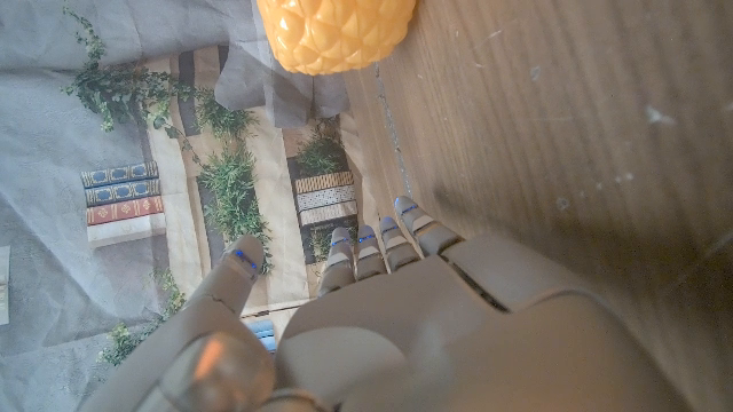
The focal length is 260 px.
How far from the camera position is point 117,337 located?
0.50 meters

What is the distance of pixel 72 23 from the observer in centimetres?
54.0

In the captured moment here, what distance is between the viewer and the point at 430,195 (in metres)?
0.24

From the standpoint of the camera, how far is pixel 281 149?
0.54 metres

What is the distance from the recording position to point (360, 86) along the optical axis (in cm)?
41.4

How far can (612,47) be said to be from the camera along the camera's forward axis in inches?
2.87

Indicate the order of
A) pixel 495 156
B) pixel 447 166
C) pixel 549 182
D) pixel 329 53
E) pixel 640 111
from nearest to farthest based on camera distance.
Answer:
pixel 640 111
pixel 549 182
pixel 495 156
pixel 329 53
pixel 447 166

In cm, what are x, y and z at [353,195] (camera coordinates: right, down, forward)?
(-1.6, -3.4, 56.9)

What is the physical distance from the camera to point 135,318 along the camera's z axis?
0.51 m

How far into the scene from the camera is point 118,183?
1.693 ft

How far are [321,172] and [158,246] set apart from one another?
1.170 ft

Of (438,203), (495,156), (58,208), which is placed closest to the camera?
(495,156)

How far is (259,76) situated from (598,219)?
2.085 ft

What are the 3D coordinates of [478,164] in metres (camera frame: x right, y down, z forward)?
(0.070, -0.026, 0.153)

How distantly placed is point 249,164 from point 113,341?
40.9 centimetres

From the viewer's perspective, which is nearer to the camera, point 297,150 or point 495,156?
point 495,156

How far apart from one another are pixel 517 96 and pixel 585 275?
0.07 metres

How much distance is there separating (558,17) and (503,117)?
0.04 meters

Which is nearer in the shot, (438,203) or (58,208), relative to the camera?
(438,203)

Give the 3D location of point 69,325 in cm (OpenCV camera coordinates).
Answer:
(-55.5, 19.9, 48.9)

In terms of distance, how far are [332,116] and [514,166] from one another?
0.50 metres

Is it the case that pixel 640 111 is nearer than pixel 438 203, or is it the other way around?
pixel 640 111

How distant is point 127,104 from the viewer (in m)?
0.51
